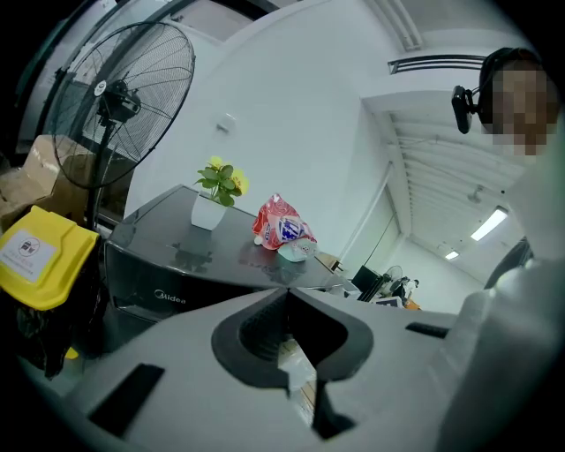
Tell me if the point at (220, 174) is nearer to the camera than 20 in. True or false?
true

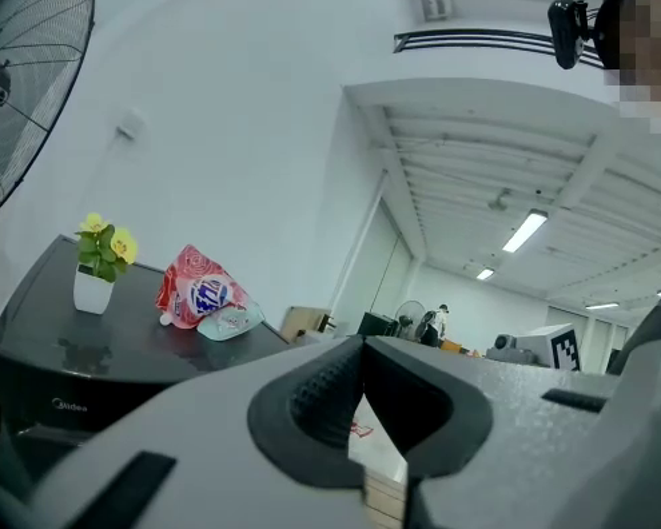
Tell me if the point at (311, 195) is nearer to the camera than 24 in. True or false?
false

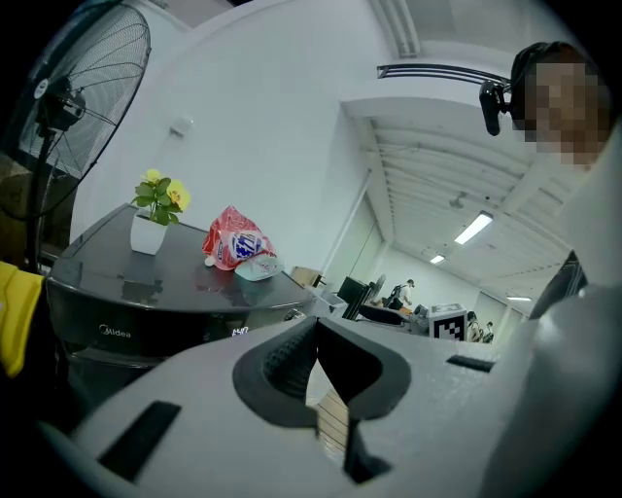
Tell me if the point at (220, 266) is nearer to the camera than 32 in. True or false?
true

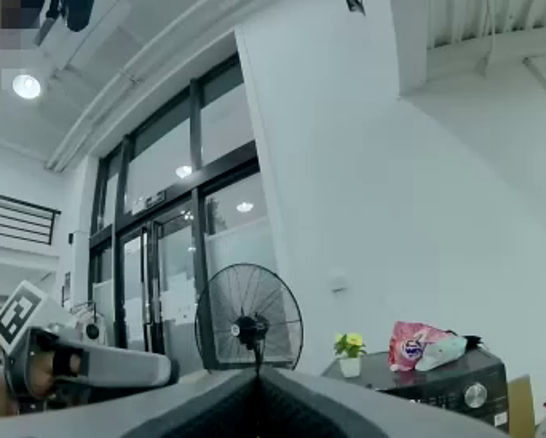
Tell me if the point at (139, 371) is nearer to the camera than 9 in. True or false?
true

